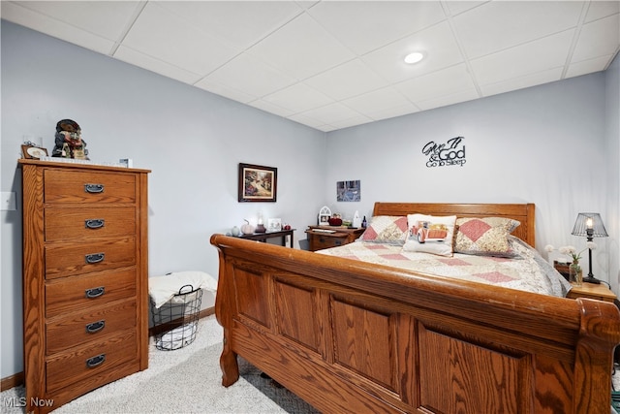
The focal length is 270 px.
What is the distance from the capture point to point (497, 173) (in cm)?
303

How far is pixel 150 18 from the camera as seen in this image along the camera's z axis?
1787mm

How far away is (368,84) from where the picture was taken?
2.75 meters

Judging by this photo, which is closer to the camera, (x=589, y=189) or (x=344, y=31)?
(x=344, y=31)

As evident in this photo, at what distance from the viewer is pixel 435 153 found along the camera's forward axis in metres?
3.44

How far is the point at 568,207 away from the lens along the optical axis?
2.64m

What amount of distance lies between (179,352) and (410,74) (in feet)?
10.4

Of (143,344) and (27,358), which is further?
(143,344)

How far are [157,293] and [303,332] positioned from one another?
1.43 metres

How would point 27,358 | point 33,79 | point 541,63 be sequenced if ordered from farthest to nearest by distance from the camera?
point 541,63
point 33,79
point 27,358

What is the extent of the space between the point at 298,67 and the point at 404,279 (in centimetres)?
211

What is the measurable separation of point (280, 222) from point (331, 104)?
5.38 feet

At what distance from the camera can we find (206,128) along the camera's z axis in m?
2.96

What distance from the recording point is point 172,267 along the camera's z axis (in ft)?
8.86

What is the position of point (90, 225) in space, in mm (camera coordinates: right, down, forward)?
(-1444, 121, 1787)

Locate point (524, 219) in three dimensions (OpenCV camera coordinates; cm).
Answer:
(222, 13, 280)

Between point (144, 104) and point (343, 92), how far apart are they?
1953mm

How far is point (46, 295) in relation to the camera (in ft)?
5.35

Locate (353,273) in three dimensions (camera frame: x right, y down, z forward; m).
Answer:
(0.18, 0.28, 1.13)

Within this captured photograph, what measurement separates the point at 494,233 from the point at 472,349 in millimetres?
2001

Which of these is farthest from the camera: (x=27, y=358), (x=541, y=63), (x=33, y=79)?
(x=541, y=63)

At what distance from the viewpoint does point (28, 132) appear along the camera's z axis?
6.26 ft

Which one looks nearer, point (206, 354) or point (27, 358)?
point (27, 358)
